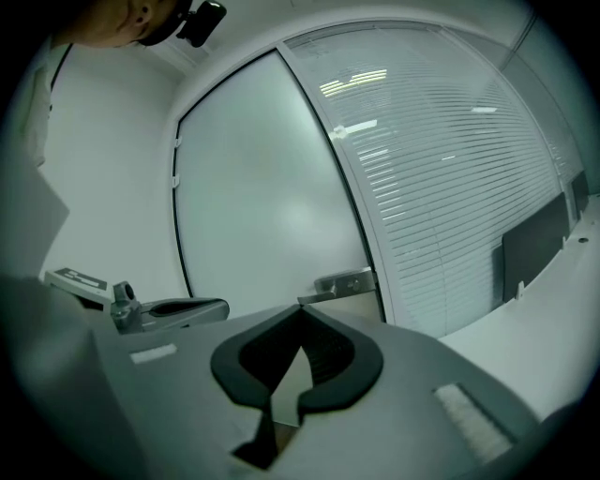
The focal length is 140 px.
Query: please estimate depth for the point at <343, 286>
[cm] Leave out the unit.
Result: 36.8
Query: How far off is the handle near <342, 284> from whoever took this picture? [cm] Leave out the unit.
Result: 37.0
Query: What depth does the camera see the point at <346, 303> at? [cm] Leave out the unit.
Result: 39.0
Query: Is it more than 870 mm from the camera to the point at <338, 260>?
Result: no
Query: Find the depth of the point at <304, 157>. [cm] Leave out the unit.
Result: 41.7
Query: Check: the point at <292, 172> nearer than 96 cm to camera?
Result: yes
